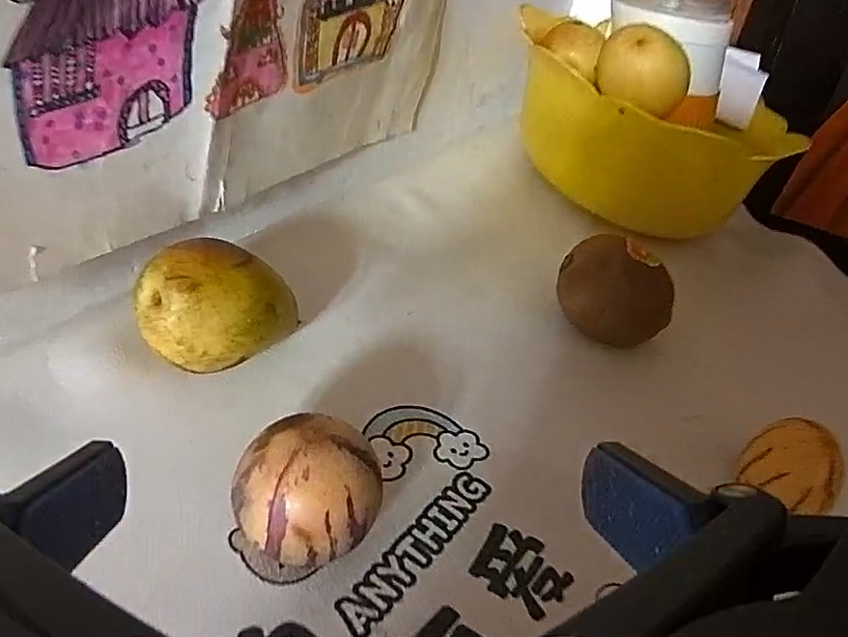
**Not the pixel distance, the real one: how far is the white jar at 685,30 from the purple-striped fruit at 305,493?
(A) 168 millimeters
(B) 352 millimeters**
B

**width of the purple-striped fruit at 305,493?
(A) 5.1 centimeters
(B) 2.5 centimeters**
A

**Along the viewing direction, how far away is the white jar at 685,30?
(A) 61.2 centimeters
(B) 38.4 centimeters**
B

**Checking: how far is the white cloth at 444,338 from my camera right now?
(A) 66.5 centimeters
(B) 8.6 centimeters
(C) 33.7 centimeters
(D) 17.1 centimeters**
C

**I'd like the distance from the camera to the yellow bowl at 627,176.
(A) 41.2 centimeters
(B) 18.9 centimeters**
A

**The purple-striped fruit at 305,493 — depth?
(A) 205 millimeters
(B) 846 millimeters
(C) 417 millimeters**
A

